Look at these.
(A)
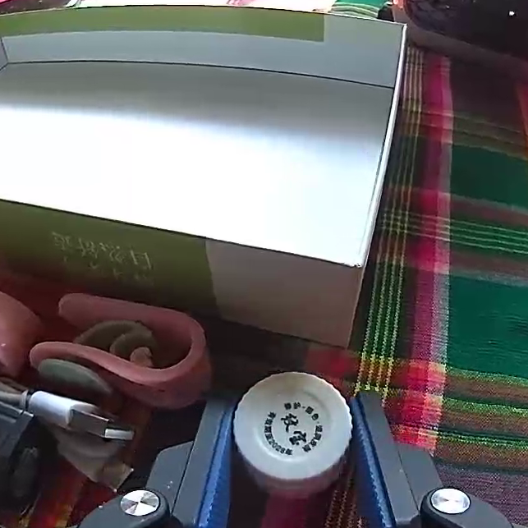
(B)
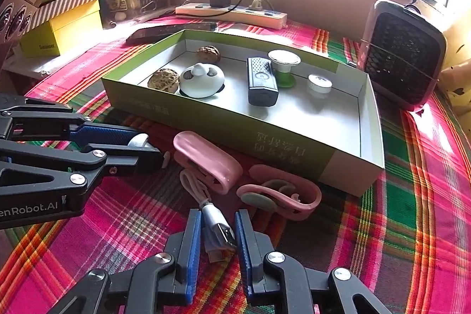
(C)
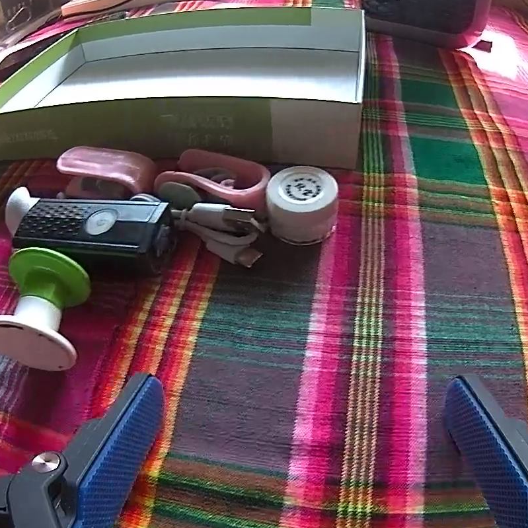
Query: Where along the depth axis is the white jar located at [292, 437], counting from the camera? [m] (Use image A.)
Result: The white jar located at [292, 437] appears at a camera distance of 0.107m.
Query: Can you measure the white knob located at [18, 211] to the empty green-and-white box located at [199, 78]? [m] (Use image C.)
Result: Taking depth into account, the white knob located at [18, 211] and the empty green-and-white box located at [199, 78] are 0.153m apart.
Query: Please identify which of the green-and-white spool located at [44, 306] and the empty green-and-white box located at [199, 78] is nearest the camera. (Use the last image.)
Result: Of the green-and-white spool located at [44, 306] and the empty green-and-white box located at [199, 78], the one in front from the camera's view is the green-and-white spool.
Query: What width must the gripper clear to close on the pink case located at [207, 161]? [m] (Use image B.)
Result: From the image, the width of the pink case located at [207, 161] is estimated at 0.022m.
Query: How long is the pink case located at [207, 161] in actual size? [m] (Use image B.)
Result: Taking its longest dimension, the pink case located at [207, 161] measures about 0.048m.
